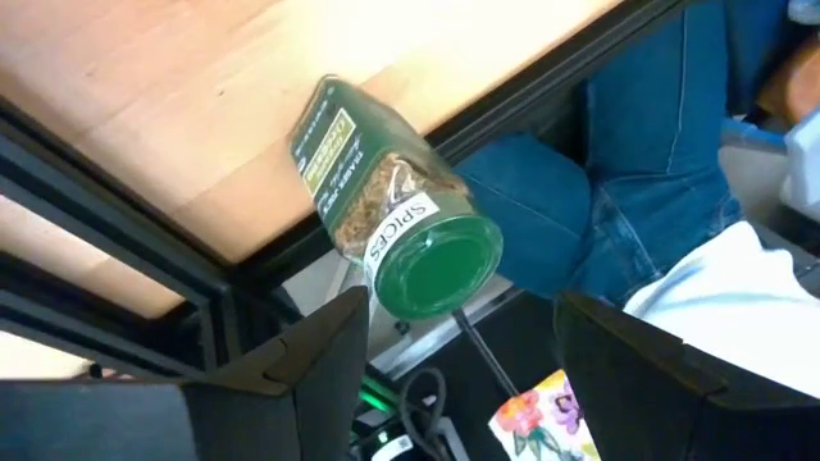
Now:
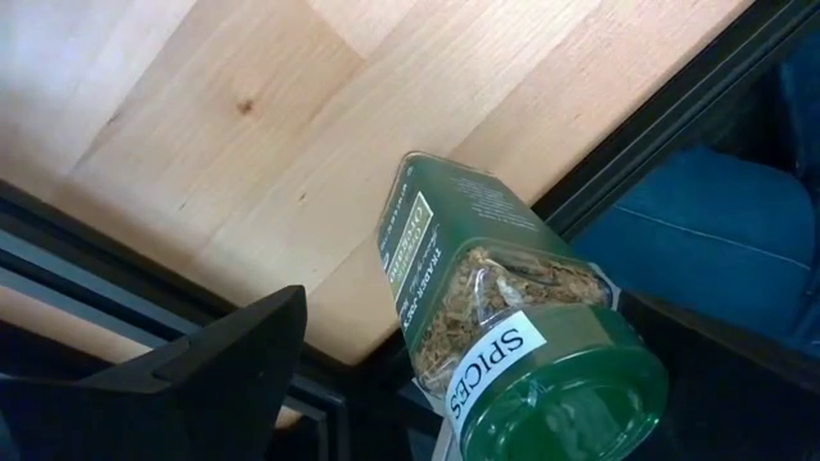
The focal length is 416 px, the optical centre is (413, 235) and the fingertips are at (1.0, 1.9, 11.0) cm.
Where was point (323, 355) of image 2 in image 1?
[210, 249]
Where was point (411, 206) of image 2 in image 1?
[333, 119]
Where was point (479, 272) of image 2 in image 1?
[394, 168]
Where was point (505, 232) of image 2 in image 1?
[410, 146]
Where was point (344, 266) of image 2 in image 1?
[246, 168]
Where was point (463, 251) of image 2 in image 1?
[382, 153]
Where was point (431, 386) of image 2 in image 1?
[347, 251]
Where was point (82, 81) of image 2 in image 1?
out of view
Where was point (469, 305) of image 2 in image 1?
[384, 191]
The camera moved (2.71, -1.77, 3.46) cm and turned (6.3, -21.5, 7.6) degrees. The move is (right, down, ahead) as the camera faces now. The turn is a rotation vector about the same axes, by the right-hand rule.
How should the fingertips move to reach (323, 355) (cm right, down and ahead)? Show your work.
In image 1: (210, 249)
Lens distortion: small
Corrected for the turn = (210, 249) rotated by (-6.3, 21.5, -7.6) degrees = (385, 307)
Shift in x = 385 - 323 = 62 px
Pixels from centre = 385 - 413 = -28 px
Depth = (focal length * move right - pixels from centre * move ahead) / shift = (416 * 2.71 - (-28) * 3.46) / 62 = (1127.36 - (-96.88)) / 62 = 1224.24 / 62 = 19.7 cm
Right of the camera = (x - centre x) * depth / focal length = (323 - 413) * 19.7 / 416 = -4.3 cm
Down from the camera = (y - centre y) * depth / focal length = (355 - 235) * 19.7 / 416 = 5.7 cm
From the fingertips = (right, down, depth) - fingertips = (-4.3, 5.7, 19.7) - (1.0, 1.9, 11.0) = (-5.3, 3.8, 8.7) cm
Between the fingers? no
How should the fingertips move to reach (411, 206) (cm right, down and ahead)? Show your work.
In image 1: (333, 119)
Lens distortion: small
Corrected for the turn = (333, 119) rotated by (-6.3, 21.5, -7.6) degrees = (479, 169)
Shift in x = 479 - 411 = 68 px
Pixels from centre = 479 - 413 = 66 px
Depth = (focal length * move right - pixels from centre * move ahead) / shift = (416 * 2.71 - 66 * 3.46) / 68 = (1127.36 - 228.36) / 68 = 899 / 68 = 13.2 cm
Right of the camera = (x - centre x) * depth / focal length = (411 - 413) * 13.2 / 416 = -0.1 cm
Down from the camera = (y - centre y) * depth / focal length = (206 - 235) * 13.2 / 416 = -0.9 cm
From the fingertips = (right, down, depth) - fingertips = (-0.1, -0.9, 13.2) - (1.0, 1.9, 11.0) = (-1.1, -2.8, 2.2) cm
Between the fingers? no
